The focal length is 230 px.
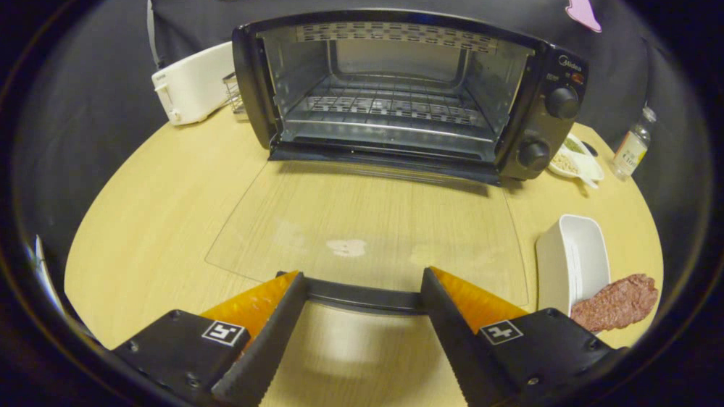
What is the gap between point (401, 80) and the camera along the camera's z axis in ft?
1.231

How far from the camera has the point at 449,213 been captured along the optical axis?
24.0 centimetres

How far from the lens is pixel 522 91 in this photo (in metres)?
0.159

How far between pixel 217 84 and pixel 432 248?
558mm

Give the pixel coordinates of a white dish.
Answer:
[572,261]

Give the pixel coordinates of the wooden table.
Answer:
[155, 225]

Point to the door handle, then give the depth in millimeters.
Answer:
(362,296), 164 millimeters

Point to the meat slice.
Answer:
(615, 303)

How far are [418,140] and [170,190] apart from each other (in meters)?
0.363

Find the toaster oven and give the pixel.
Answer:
(402, 91)

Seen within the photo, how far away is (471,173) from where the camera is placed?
244 millimetres

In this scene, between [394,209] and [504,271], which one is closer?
[504,271]

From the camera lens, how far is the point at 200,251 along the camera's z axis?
20.0 centimetres

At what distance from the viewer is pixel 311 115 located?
288 millimetres

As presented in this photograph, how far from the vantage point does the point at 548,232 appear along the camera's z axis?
0.577 ft

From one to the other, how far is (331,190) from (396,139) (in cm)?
10.1

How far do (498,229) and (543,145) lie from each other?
11.9 centimetres

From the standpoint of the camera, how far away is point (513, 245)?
20.5 centimetres

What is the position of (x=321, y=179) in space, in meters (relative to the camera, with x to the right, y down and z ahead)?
(-0.049, -0.033, 0.280)

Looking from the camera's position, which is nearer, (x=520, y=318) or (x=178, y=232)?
(x=520, y=318)

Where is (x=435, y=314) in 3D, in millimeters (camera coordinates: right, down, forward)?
(43, 78, 121)

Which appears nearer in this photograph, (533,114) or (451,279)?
(451,279)
